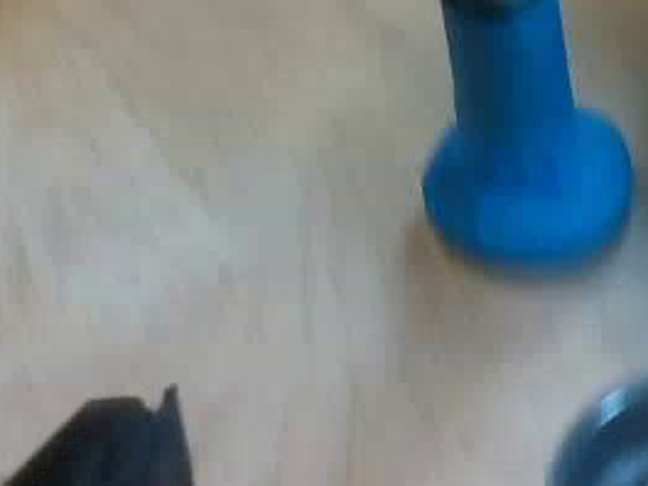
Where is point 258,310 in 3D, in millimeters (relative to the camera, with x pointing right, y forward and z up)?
(-15, 357, -16)

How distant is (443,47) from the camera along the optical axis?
16.03 inches

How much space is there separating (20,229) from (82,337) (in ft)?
0.144

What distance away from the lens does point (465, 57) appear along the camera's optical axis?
31.4 centimetres

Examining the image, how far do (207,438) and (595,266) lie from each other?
0.314 ft

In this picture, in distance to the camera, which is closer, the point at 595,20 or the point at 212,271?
the point at 212,271

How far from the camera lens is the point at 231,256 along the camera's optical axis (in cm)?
37.0

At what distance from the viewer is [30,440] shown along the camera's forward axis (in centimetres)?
34.5

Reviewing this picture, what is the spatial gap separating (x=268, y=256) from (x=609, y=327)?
0.283ft

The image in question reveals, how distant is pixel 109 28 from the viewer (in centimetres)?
44.2

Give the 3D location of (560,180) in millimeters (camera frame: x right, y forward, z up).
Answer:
(53, 335, 14)

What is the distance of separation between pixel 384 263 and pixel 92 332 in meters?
0.070

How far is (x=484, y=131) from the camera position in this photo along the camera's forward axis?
0.327m

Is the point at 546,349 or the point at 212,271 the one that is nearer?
the point at 546,349

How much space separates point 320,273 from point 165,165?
2.41 inches

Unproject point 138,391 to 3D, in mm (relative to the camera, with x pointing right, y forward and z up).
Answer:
(-41, 348, -33)

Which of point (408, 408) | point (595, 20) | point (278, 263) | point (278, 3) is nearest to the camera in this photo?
point (408, 408)

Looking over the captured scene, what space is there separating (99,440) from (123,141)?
0.302 m

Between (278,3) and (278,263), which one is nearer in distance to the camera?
(278,263)

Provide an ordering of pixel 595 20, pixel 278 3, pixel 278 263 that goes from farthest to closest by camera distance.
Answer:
pixel 278 3, pixel 595 20, pixel 278 263

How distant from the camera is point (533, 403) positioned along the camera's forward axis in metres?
0.323

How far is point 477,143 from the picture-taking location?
33.1 cm

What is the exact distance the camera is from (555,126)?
0.328m
